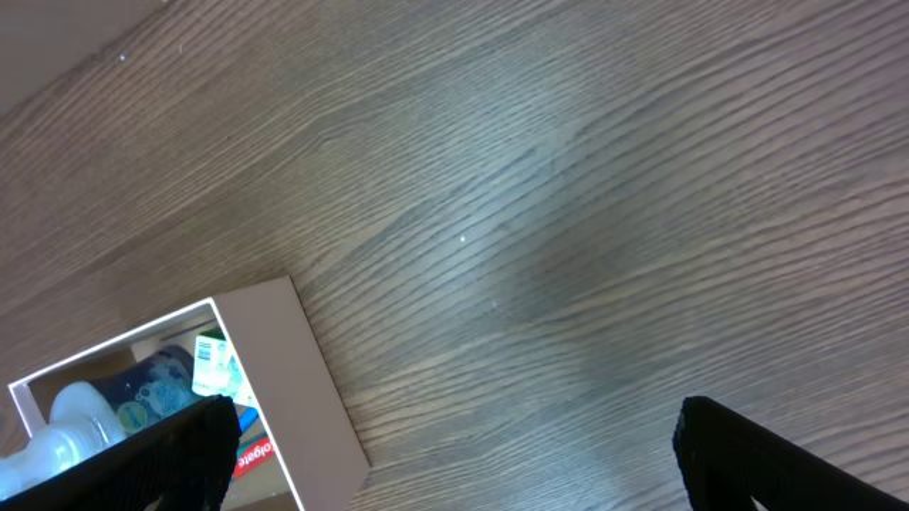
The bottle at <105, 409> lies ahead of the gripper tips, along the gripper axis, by 18.2 centimeters.
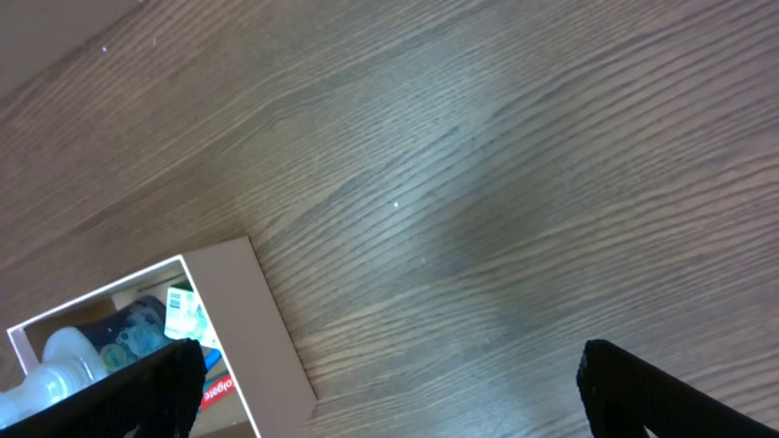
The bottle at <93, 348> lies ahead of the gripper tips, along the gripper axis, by 18.5 centimeters.
